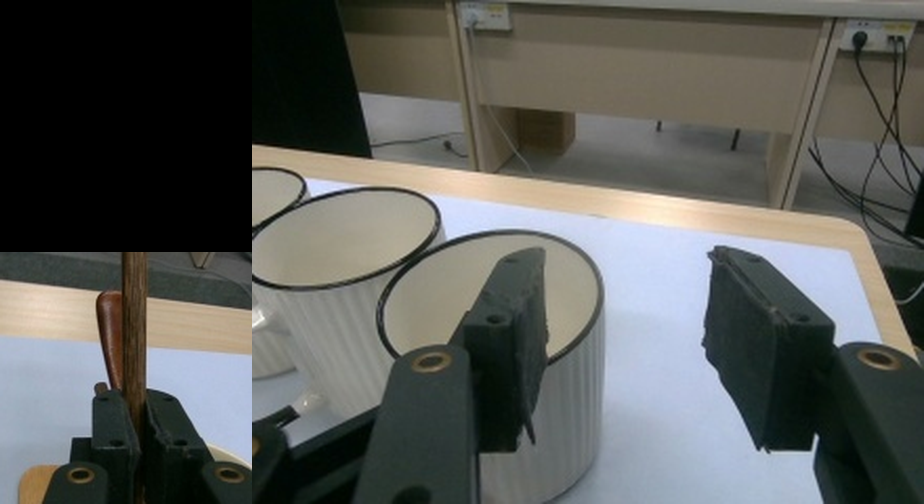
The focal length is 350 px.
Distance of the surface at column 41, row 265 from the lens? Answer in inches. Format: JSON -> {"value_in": 57.5}
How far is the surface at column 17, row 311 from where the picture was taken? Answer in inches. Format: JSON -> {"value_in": 13.2}
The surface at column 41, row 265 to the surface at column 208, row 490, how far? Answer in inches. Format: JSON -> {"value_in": 59.8}
